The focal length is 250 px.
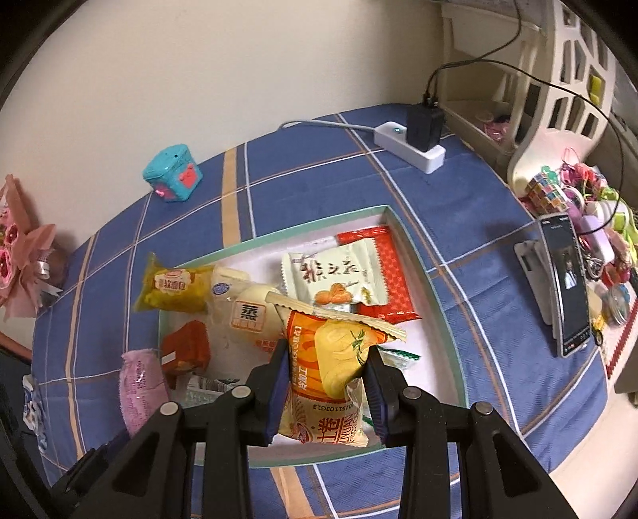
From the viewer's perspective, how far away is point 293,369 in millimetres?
103

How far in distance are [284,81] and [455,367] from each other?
1.701ft

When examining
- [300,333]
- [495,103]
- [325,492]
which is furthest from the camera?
[495,103]

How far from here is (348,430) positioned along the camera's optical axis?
113 millimetres

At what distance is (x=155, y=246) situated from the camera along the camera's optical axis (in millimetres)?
340

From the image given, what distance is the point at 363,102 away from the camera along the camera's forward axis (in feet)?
1.388

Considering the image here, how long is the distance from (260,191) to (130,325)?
11.41 inches

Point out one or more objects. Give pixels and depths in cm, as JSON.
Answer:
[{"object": "white bun", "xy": [251, 311], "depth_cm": 21.3}, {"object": "stand", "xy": [534, 279], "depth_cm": 22.4}, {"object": "white power strip", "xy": [411, 148], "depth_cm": 31.2}, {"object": "pale green packet", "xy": [339, 280], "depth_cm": 21.3}, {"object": "orange snack packet", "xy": [327, 379], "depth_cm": 10.0}]

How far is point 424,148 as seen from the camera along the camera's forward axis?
0.298 meters

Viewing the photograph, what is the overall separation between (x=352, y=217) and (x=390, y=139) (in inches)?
7.05

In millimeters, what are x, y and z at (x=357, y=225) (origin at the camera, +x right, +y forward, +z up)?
(41, 283, 65)

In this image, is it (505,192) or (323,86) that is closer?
(505,192)

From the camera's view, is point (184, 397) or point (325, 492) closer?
point (325, 492)

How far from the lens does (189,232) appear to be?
0.338 metres

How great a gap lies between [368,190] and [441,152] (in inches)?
5.39

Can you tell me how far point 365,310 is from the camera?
0.747 feet

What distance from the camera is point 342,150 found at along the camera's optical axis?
36.7cm

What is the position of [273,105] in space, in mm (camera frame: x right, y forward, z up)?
(-97, 386, 346)
